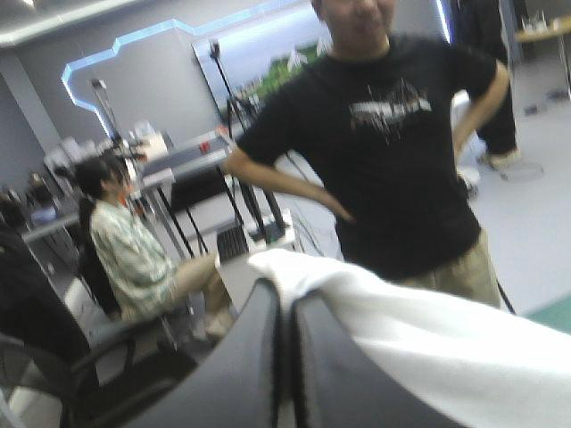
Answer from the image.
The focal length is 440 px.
Q: How far back from the lens is the point at column 217, row 32? Report lengths in centimetres. Roughly is fine. Don't use digits.
A: Five hundred twenty-eight centimetres
Q: Which is further into the scene, the point at column 160, row 74 or the point at column 55, row 217?
A: The point at column 160, row 74
Q: Identify whichever of the point at column 45, row 204 and the point at column 259, row 125 lies farther from the camera.
A: The point at column 45, row 204
Q: What depth does the camera see the point at column 155, row 96 at? Report lengths in centimetres. Roughly is fine. Don't use digits.
A: Five hundred fifty-eight centimetres
